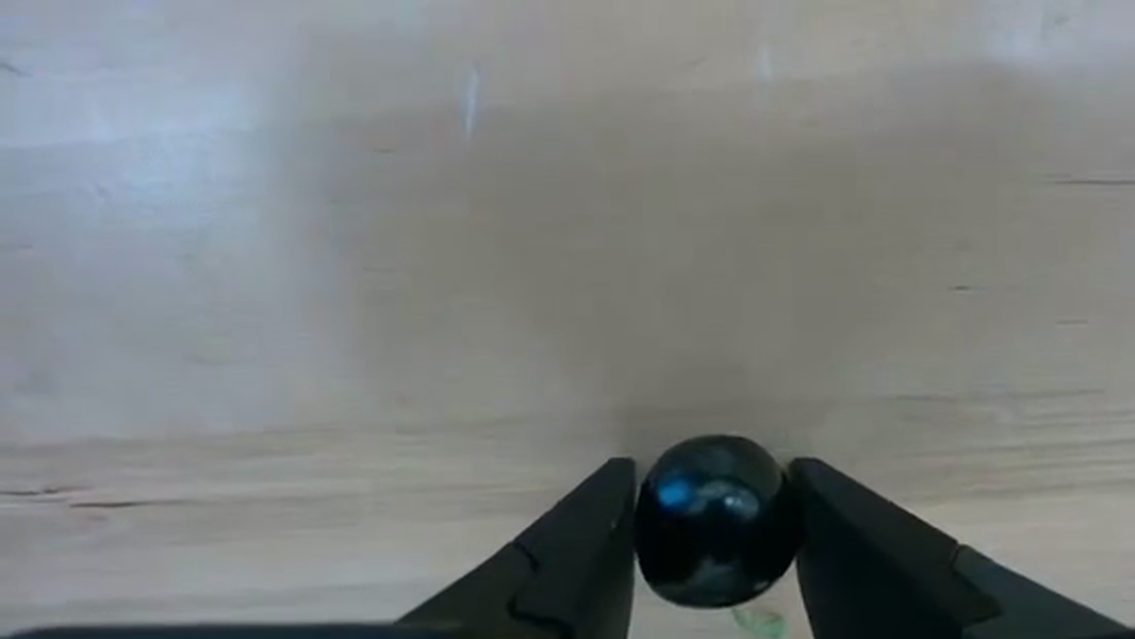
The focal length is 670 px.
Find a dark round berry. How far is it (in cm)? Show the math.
Pixel: (713, 514)
Edge pixels: (716, 435), (716, 607)
Size in pixels = 607 − 435 = 172 px
True size ≈ 2.4 cm
Distance = focal length × true size ÷ size in pixels = 670 × 2.4 ÷ 172 = 9.3 cm
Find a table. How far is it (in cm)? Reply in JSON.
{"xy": [310, 246], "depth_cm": 9.0}
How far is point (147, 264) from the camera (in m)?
0.092
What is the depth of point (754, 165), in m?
0.083
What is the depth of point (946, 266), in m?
0.090
